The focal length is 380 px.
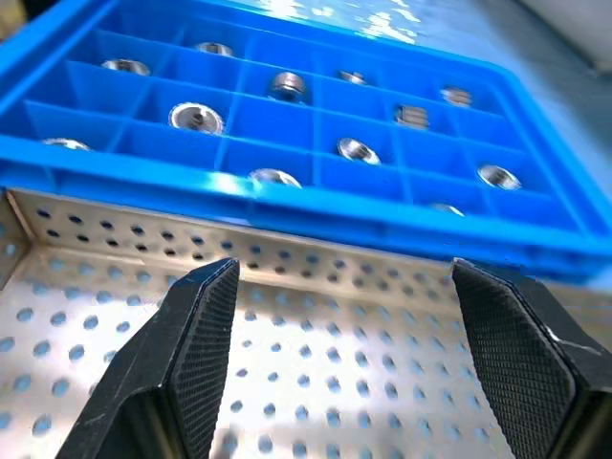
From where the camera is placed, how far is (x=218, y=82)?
0.29 meters

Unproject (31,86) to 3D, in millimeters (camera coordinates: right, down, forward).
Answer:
(-150, -80, 206)

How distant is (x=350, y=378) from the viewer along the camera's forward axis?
0.18 metres

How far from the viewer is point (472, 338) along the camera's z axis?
9.1cm

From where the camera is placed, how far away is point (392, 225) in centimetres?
18.7

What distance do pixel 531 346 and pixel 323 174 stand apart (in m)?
0.18

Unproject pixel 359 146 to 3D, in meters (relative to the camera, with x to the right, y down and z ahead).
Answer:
(0.039, -0.056, 0.252)

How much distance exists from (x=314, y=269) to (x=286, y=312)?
2.6cm

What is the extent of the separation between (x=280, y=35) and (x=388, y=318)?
0.25 meters

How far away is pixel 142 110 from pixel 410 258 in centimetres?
18.4

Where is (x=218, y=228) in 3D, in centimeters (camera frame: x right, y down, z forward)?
(-3.9, -0.1, 17.7)

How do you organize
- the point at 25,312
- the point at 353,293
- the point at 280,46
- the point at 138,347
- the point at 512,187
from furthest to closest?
1. the point at 280,46
2. the point at 512,187
3. the point at 353,293
4. the point at 25,312
5. the point at 138,347

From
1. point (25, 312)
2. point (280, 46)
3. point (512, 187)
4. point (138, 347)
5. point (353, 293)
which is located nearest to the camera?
point (138, 347)

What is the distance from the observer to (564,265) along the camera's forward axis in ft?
0.67

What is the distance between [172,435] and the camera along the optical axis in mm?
61

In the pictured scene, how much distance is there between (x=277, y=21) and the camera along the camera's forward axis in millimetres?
311

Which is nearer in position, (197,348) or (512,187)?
(197,348)

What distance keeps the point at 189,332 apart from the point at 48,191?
140 millimetres

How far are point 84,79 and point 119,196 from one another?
0.12 m

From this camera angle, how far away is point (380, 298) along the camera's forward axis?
209mm

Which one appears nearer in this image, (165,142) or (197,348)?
(197,348)

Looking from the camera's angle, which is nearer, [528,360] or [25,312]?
[528,360]

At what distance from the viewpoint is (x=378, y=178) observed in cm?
23.6
